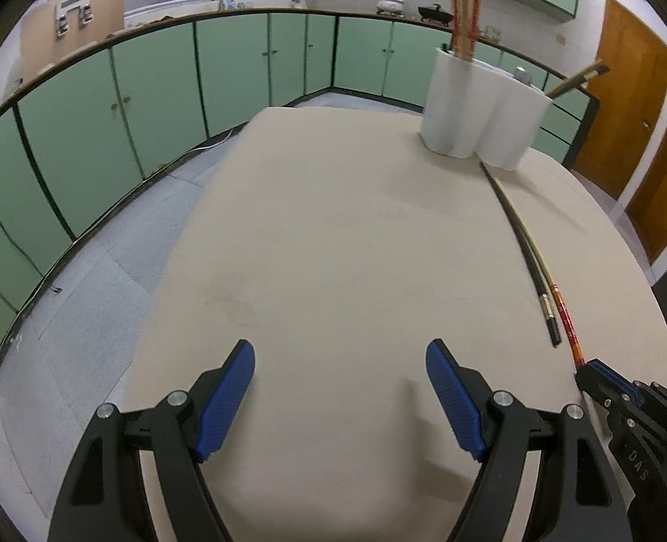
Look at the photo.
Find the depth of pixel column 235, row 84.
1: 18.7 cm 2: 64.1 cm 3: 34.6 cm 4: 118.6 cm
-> 4
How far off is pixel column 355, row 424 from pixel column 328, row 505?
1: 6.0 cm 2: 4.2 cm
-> 2
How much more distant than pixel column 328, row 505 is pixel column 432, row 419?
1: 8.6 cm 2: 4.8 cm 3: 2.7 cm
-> 3
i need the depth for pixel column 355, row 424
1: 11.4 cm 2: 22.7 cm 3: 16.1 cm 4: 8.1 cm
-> 1
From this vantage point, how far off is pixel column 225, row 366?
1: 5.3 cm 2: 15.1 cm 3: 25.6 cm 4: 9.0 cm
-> 4
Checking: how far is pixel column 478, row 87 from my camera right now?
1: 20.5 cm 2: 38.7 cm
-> 1
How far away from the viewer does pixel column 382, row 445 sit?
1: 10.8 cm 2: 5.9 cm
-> 1
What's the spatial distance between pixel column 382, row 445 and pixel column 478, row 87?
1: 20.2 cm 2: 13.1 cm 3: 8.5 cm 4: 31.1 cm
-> 4
